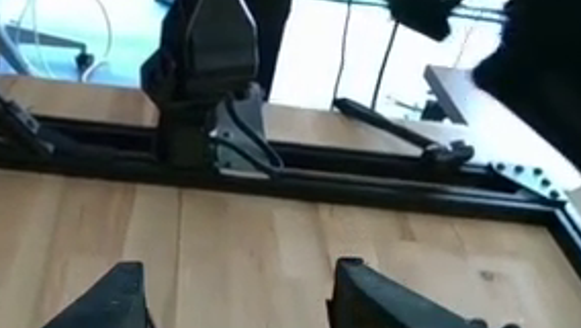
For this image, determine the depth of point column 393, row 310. 0.087 metres
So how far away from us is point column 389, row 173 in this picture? 0.706 metres
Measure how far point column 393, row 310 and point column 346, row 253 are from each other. 0.517 metres
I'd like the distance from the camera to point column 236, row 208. 0.620 metres
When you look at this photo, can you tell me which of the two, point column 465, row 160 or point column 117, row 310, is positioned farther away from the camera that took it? Point column 465, row 160
